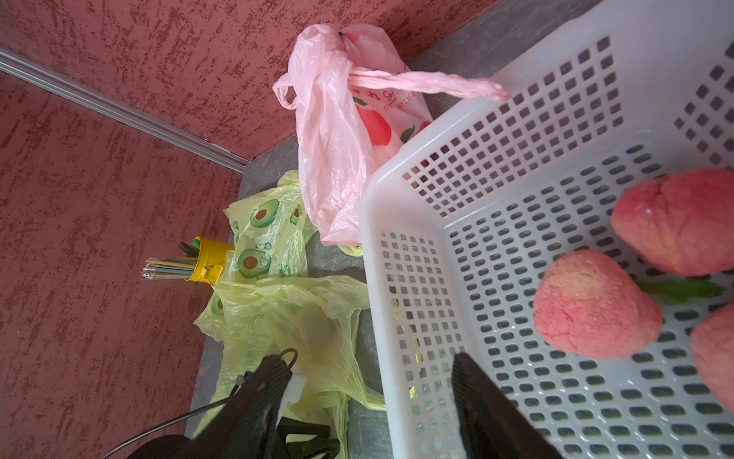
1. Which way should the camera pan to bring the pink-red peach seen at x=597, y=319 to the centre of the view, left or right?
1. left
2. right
2
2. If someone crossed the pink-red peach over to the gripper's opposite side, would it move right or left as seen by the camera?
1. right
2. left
2
